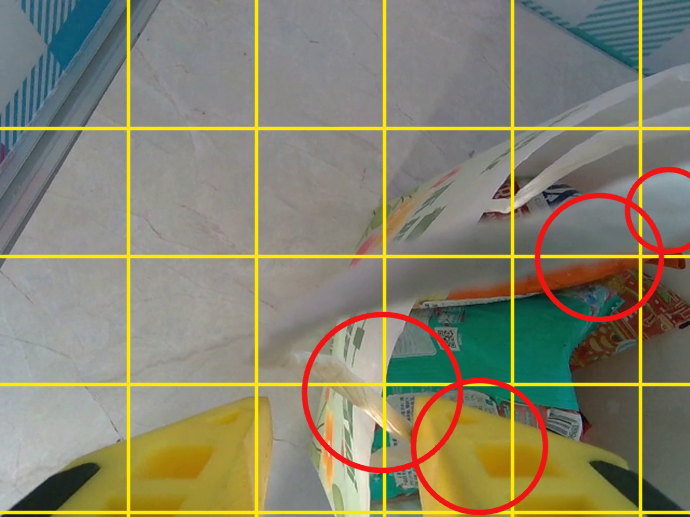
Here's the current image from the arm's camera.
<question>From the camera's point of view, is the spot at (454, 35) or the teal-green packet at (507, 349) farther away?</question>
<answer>The spot at (454, 35)</answer>
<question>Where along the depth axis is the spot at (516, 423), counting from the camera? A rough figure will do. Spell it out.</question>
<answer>Eight centimetres</answer>
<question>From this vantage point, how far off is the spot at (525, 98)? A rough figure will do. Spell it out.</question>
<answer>Forty-four centimetres</answer>
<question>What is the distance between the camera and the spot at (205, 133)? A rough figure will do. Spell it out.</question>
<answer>Thirty-six centimetres</answer>
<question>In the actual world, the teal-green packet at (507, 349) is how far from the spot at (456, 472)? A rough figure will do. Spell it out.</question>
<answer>Fifteen centimetres</answer>
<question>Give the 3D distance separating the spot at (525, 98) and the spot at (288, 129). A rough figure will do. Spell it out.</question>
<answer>Twenty-five centimetres</answer>
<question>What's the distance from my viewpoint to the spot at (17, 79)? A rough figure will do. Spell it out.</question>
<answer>Thirty-four centimetres</answer>
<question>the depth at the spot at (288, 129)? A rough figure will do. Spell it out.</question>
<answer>Thirty-seven centimetres</answer>
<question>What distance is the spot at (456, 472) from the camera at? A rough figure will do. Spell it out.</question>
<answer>Six centimetres</answer>
